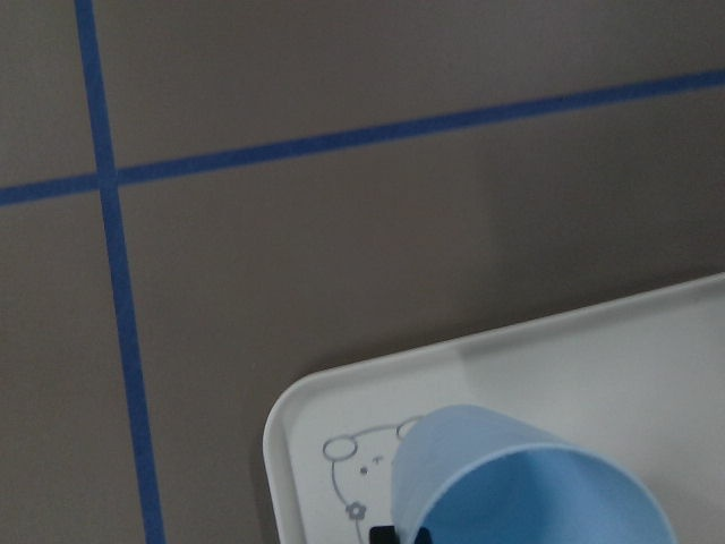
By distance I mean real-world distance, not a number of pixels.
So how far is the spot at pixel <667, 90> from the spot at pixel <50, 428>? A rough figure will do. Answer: Around 41 cm.
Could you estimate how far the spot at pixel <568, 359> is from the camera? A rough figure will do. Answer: Around 30 cm.
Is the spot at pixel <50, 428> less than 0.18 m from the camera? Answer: No.
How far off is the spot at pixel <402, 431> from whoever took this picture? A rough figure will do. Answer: Around 29 cm.
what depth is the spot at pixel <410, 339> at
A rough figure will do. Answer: Around 30 cm.
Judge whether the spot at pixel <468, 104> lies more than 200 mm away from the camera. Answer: Yes.
